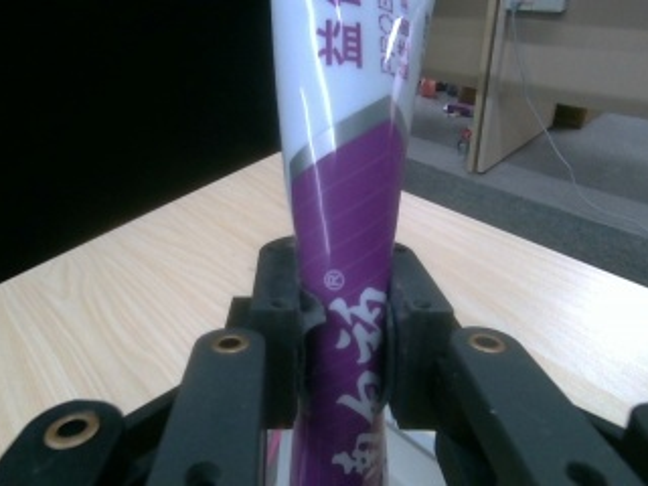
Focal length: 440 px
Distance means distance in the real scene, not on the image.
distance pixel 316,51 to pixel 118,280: 41 cm.
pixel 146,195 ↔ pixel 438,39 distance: 138 cm.
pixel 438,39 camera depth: 161 cm.
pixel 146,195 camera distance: 59 cm.
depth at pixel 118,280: 43 cm.
